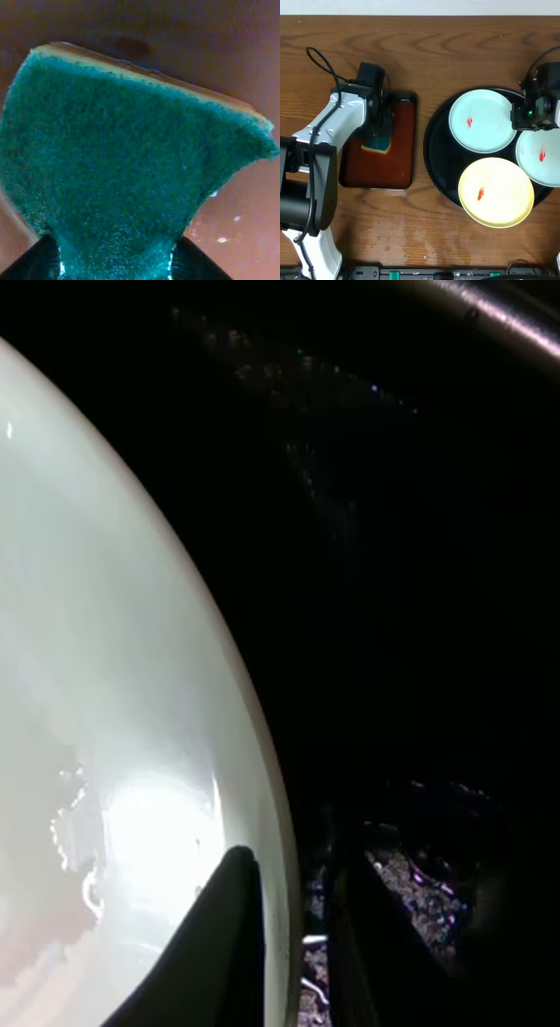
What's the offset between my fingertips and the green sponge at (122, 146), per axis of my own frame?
right by 0.3 centimeters, up by 4.1 centimeters, back by 0.2 centimeters
